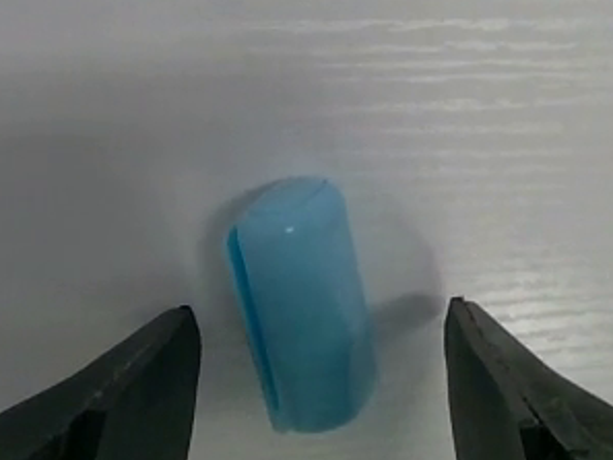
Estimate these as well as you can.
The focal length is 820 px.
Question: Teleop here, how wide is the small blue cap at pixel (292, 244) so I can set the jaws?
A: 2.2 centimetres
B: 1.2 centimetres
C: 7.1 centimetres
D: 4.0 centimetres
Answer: A: 2.2 centimetres

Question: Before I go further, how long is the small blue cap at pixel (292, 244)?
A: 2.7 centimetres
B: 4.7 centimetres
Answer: B: 4.7 centimetres

